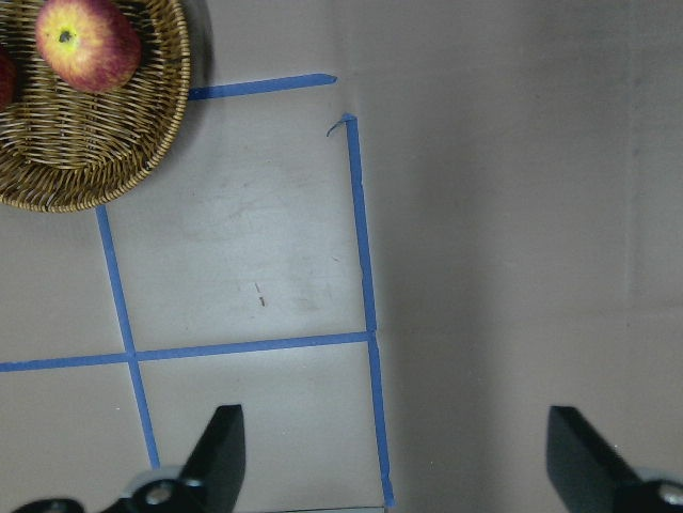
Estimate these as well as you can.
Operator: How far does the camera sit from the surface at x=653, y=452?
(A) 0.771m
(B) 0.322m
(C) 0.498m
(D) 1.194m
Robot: (C)
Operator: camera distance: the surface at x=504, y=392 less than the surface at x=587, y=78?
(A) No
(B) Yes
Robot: (A)
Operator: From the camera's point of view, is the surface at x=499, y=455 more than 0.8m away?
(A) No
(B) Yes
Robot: (A)
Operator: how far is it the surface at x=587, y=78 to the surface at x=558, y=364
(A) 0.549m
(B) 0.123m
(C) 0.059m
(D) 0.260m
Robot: (D)
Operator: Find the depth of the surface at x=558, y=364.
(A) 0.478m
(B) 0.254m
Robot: (A)
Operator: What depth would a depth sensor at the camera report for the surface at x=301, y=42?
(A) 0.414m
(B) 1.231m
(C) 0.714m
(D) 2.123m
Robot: (A)
